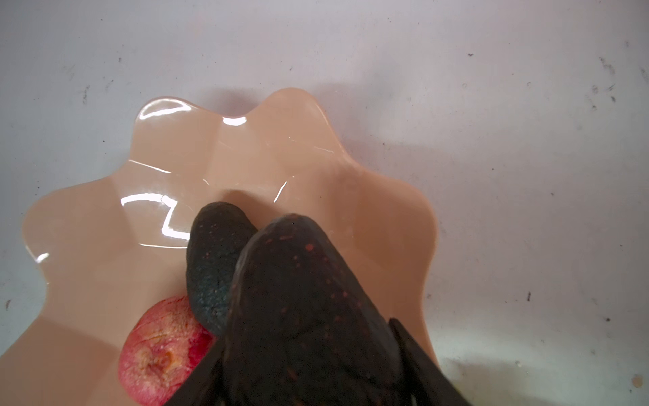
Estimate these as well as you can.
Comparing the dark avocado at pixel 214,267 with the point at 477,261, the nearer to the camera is the dark avocado at pixel 214,267.
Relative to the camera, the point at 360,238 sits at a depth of 0.15 meters.
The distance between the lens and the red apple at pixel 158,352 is 0.13 meters.
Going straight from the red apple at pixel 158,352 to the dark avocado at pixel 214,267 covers 0.05 meters.
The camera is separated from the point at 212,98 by 0.23 meters.
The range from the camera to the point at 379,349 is 0.06 meters.
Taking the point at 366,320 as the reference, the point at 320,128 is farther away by 0.08 meters.
